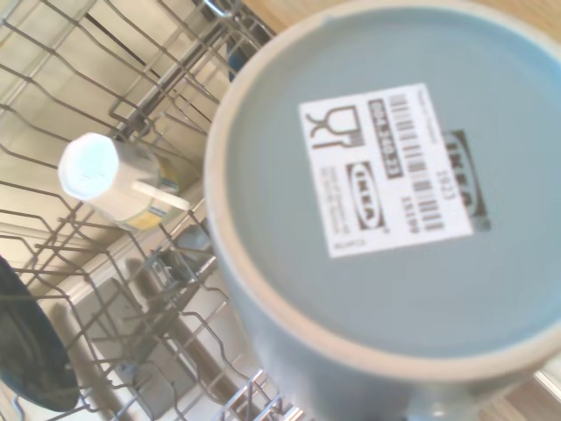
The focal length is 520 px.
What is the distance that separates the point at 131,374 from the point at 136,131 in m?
0.339

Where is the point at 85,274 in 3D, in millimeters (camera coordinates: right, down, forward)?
(-300, 91, 784)

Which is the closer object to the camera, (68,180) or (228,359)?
(68,180)

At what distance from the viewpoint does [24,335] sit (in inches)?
20.05

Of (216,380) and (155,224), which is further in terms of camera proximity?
(216,380)

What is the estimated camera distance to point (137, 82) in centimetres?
59.5

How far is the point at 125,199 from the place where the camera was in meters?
0.475

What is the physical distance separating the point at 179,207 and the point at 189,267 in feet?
0.200

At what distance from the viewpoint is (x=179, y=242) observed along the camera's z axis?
0.528 meters

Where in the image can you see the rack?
(79, 105)

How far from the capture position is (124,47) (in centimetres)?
56.7

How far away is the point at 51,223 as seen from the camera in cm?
74.4

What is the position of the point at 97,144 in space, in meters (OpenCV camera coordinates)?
(-0.169, -0.061, 0.468)

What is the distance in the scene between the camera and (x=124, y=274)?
80.3 cm

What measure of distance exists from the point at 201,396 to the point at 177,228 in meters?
0.300

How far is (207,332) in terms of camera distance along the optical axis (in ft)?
2.469

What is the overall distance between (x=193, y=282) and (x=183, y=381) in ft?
0.899

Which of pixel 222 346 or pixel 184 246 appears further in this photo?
pixel 222 346
